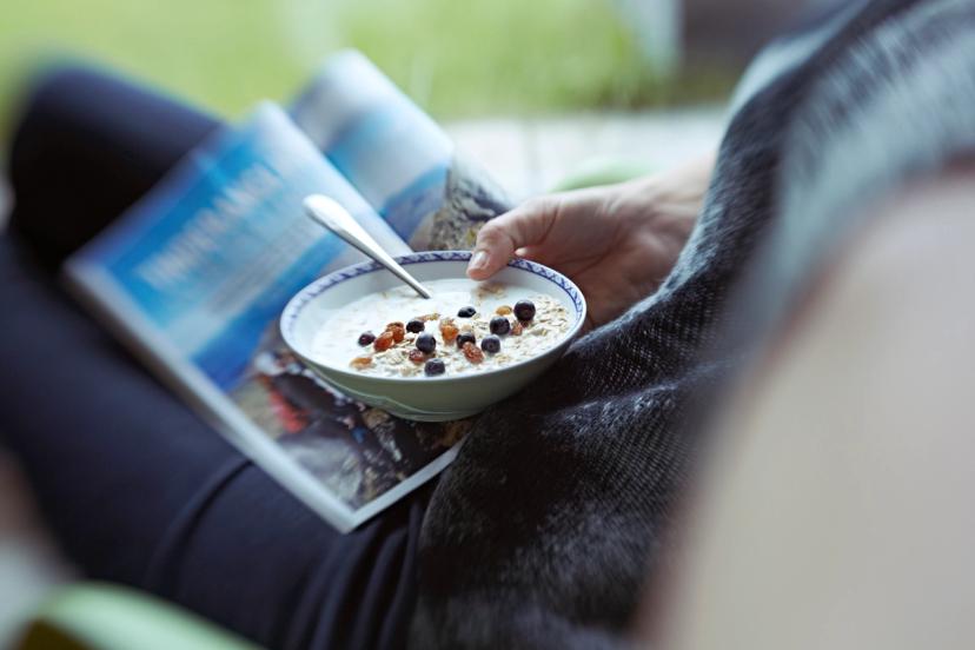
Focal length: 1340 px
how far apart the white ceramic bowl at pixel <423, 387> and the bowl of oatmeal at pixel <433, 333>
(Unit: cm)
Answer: 3.3 cm
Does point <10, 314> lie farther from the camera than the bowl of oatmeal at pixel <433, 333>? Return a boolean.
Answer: True
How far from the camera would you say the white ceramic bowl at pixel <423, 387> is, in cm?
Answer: 61.8 cm
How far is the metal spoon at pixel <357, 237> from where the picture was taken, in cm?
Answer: 70.1 cm
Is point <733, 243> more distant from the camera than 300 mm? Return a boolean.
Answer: True
